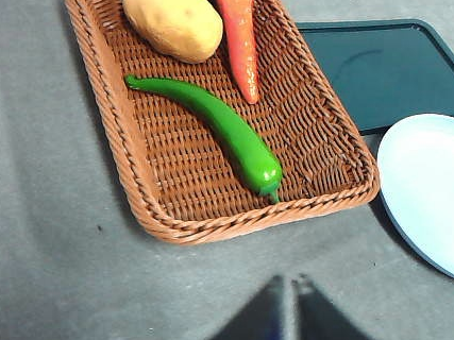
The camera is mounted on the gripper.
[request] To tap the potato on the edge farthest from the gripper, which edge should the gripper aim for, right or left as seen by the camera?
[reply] Left.
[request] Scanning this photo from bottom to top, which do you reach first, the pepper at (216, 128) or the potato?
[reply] The pepper.
